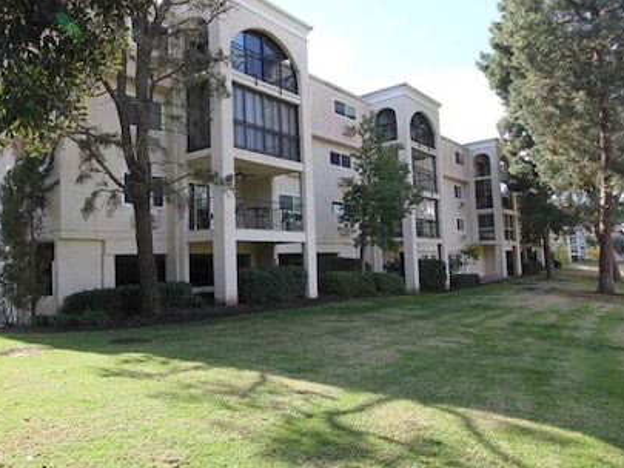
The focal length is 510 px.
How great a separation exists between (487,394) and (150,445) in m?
4.30

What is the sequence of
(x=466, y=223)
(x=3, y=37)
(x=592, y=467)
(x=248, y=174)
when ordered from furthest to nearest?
(x=466, y=223) → (x=248, y=174) → (x=592, y=467) → (x=3, y=37)

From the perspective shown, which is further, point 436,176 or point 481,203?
point 481,203

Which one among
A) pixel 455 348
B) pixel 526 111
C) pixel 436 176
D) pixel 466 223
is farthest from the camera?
pixel 466 223

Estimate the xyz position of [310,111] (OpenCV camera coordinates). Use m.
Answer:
(-0.14, -5.72, 23.76)

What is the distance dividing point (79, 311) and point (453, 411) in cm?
1234

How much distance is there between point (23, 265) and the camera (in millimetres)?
14465

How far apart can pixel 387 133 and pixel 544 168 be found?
866cm

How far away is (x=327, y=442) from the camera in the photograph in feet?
15.4

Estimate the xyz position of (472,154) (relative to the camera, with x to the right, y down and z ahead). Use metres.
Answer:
(13.34, -6.71, 44.34)

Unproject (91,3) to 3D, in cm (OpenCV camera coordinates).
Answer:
(-215, -225, 475)

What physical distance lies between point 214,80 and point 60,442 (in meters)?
13.3

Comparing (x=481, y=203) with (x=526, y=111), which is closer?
(x=526, y=111)

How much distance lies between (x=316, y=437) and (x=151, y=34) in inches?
521

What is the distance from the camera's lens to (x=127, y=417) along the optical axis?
5105 millimetres

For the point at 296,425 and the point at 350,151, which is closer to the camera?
the point at 296,425

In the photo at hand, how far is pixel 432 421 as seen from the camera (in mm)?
5427

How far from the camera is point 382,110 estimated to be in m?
30.8

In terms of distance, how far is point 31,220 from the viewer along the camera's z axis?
14693 millimetres

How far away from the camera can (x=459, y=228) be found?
41547 millimetres

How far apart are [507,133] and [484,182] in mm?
6817

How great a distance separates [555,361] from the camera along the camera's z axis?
31.0ft

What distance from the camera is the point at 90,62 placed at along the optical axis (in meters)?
5.26
